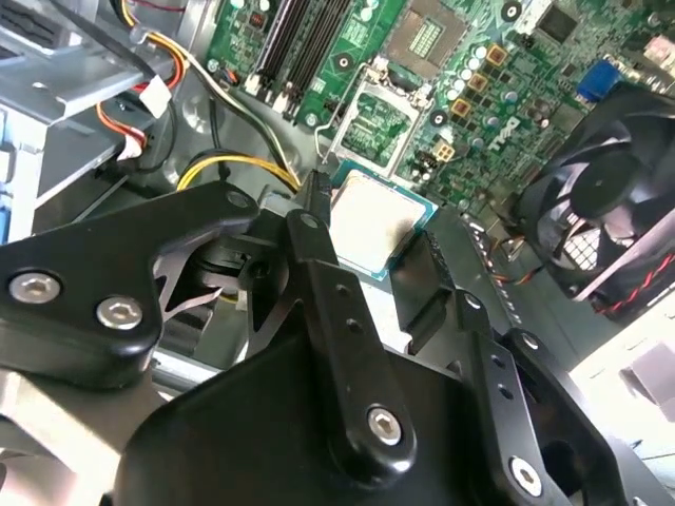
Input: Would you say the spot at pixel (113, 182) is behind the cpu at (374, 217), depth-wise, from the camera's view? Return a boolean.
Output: true
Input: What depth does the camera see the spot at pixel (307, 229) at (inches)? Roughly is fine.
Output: It's about 4 inches away.
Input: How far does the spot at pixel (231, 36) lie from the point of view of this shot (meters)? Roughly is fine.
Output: Depth: 0.26 meters.
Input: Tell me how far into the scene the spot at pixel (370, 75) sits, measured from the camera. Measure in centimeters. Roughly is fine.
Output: 27 centimeters.
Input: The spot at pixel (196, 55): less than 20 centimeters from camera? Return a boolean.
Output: false
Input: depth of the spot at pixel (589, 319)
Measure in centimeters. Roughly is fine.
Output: Roughly 21 centimeters.
